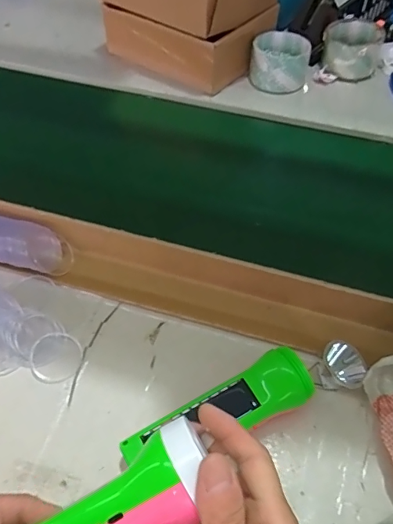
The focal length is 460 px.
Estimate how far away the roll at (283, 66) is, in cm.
68.2
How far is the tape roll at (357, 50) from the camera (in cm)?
70.2
